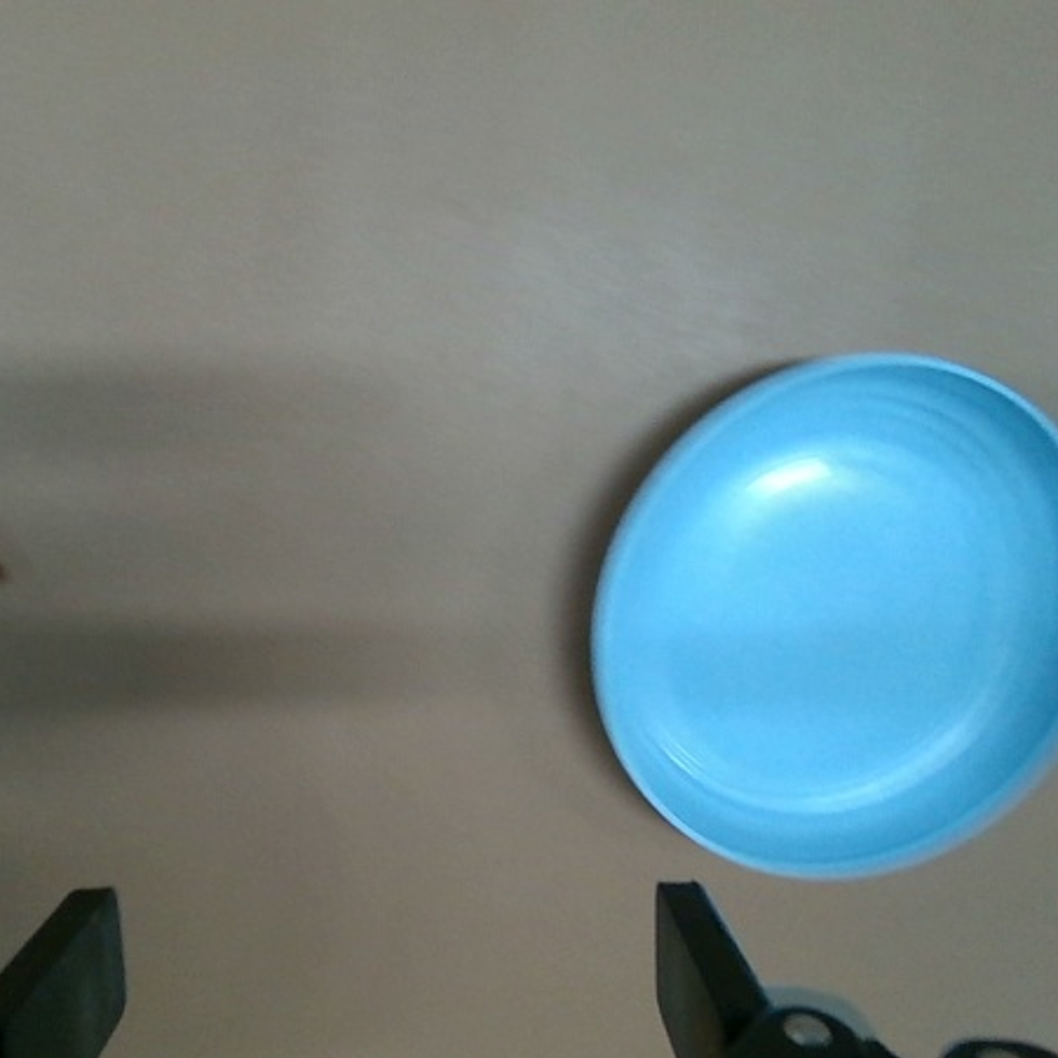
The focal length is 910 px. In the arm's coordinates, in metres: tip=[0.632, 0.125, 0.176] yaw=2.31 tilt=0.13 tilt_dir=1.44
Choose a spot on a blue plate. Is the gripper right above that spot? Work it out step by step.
Blue plate: at (859, 585)
Going straight down, the gripper lands at: (377, 626)
Offset right in the picture ≈ 0.187 m
Offset up in the picture ≈ 0.011 m
Picture right, in the arm's axes = (cos(yaw), sin(yaw)) = (cos(2.31), sin(2.31)) = (-0.674, 0.739)
Picture up, in the arm's axes = (-sin(yaw), cos(yaw)) = (-0.739, -0.674)
Move = offset right × picture right + offset up × picture up = 0.187 × (-0.674, 0.739) + 0.011 × (-0.739, -0.674) = (-0.134, 0.131) m
New position = tip + move = (0.632, 0.125) + (-0.134, 0.131) = (0.498, 0.256) m
Distance to move = √((-0.134)² + 0.131²) = 0.187 m
Lined up (within 0.02 m)? 0.187 ≥ 0.02, so no
